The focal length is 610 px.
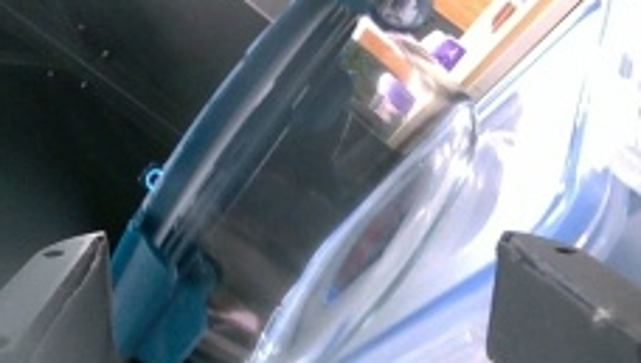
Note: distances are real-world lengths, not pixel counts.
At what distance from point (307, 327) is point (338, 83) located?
0.07 metres

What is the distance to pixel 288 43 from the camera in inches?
6.39

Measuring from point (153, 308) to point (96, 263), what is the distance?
7.2cm

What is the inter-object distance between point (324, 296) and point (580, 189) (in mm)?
82

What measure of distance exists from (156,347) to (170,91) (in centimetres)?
146.1

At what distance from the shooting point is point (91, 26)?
154.4 centimetres

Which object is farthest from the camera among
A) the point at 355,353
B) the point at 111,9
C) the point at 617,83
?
the point at 111,9

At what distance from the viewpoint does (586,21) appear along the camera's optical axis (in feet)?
0.64

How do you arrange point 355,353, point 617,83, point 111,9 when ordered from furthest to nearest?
point 111,9, point 355,353, point 617,83

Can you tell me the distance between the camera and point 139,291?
0.509 ft

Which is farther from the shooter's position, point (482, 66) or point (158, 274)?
point (482, 66)

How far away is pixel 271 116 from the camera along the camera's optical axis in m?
0.16

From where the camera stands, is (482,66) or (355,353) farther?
(482,66)

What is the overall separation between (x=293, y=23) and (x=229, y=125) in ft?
0.10

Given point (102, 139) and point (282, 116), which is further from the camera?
point (102, 139)

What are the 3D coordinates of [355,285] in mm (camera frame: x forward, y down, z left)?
(179, 30, -10)

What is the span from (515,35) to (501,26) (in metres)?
0.18

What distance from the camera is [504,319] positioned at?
100 mm

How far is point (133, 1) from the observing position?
1483mm

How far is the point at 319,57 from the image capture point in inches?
6.54

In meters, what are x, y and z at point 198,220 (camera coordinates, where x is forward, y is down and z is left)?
(0.160, 0.010, 0.033)

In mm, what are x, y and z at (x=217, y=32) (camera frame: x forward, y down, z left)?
(1445, -347, 243)

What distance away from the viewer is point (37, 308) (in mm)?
71
